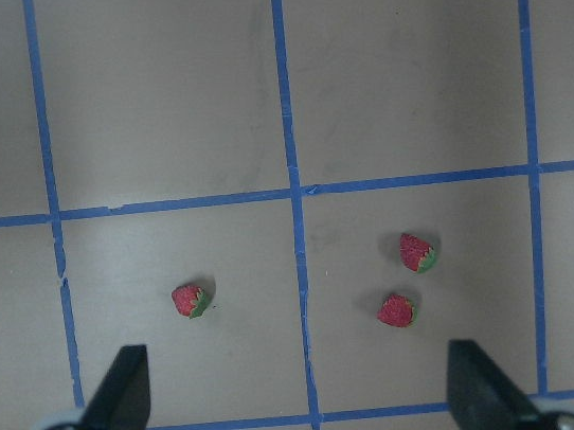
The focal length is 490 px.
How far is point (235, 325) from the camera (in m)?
0.505
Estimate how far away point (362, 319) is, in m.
0.503
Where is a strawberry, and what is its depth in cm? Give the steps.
Location: (417, 254)
Edges: (400, 253), (435, 253)
Apparent span = 435 − 400 = 35 px
True span ≈ 3.2 cm
Distance from the camera = focal length × true span / apparent span = 490 × 3.2 / 35 = 44.8 cm
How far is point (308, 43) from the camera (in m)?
0.479
